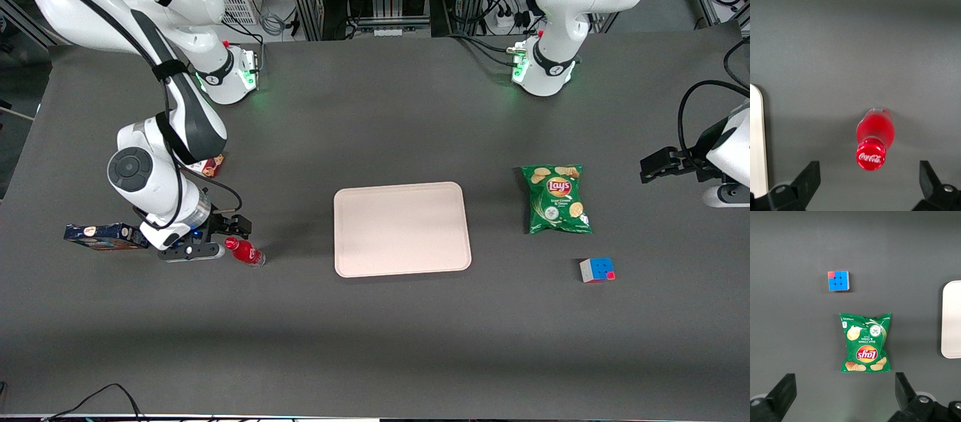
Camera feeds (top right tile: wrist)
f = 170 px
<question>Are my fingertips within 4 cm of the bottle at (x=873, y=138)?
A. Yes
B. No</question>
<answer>A. Yes</answer>
